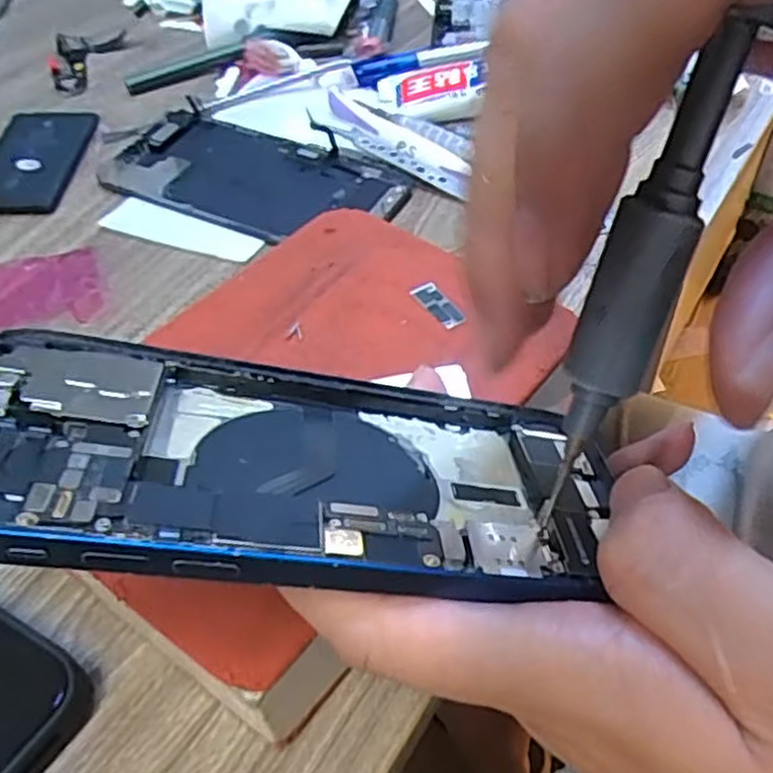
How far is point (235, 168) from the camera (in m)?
0.356
